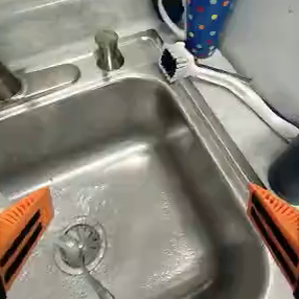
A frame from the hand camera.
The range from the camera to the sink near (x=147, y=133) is 57 cm.
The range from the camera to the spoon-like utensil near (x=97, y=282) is 51 cm.
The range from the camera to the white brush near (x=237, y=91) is 42 cm.
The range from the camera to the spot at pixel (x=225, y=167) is 38 cm.
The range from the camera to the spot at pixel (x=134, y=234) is 54 cm.
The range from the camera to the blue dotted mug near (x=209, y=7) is 37 cm.
